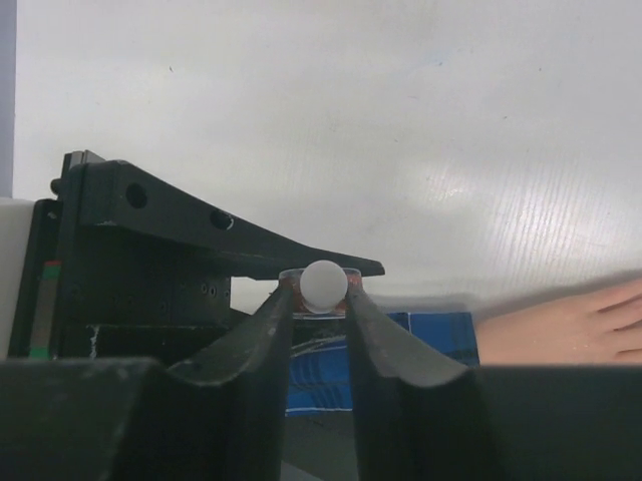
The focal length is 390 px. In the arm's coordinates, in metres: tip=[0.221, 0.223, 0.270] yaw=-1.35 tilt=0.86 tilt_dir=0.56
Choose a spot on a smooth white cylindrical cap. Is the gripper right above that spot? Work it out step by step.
Smooth white cylindrical cap: at (324, 281)
Going straight down, the gripper lands at: (318, 291)
Gap right in the image ~ 0.011 m
Gap up in the image ~ 0.008 m
Image right, in the arm's axes = (cos(yaw), sin(yaw)) = (cos(-1.35), sin(-1.35)) = (0.219, -0.976)
Image up, in the arm's axes = (-sin(yaw), cos(yaw)) = (0.976, 0.219)
Move = gap right * image right + gap up * image up = 0.011 * (0.219, -0.976) + 0.008 * (0.976, 0.219) = (0.010, -0.009) m
Target = tip + move = (0.221, 0.223) + (0.010, -0.009) = (0.231, 0.214) m
Length of the move = sqrt(0.010**2 + (-0.009)**2) = 0.013 m
Lined up (within 0.02 m)? 0.013 < 0.02, so yes
